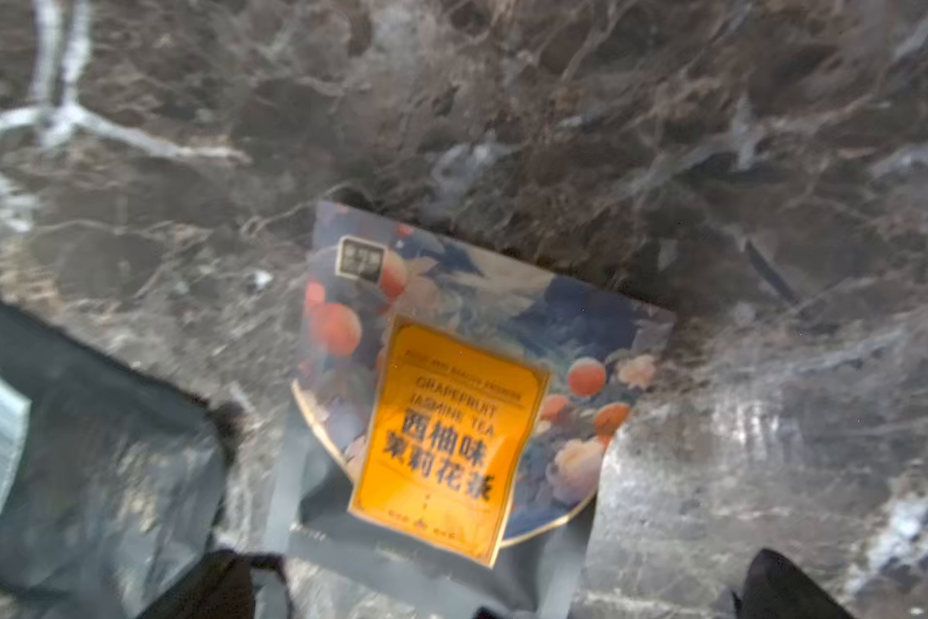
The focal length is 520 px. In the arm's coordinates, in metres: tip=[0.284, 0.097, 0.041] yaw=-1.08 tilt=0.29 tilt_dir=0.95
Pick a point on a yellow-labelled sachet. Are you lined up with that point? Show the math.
Yellow-labelled sachet: at (456, 411)
Where the gripper would land: (506, 471)
Gap right in the picture ~ -0.012 m
Gap up in the picture ~ 0.014 m
Picture right, in the arm's axes = (cos(yaw), sin(yaw)) = (cos(-1.08), sin(-1.08)) = (0.471, -0.882)
Picture up, in the arm's axes = (-sin(yaw), cos(yaw)) = (0.882, 0.471)
Move = gap right * picture right + gap up * picture up = -0.012 * (0.471, -0.882) + 0.014 * (0.882, 0.471) = (0.007, 0.017) m
Goal = tip + move = (0.284, 0.097) + (0.007, 0.017) = (0.291, 0.114) m
Distance to move = sqrt(0.007**2 + 0.017**2) = 0.018 m
Lined up (within 0.02 m)? 0.018 < 0.02, so yes
